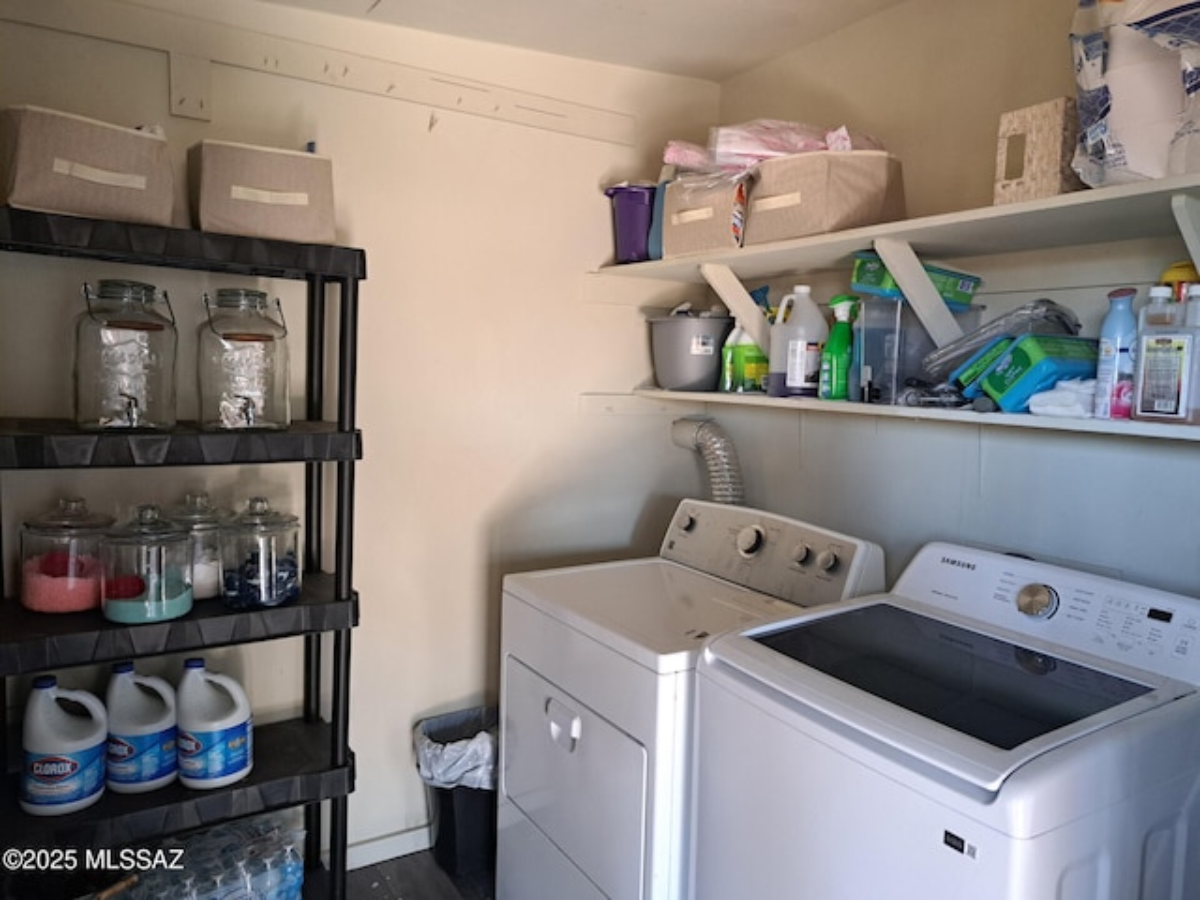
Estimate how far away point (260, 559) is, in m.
1.775
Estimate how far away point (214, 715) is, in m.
1.750
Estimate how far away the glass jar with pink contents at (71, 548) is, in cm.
165.6
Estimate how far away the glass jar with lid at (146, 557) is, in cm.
166.1
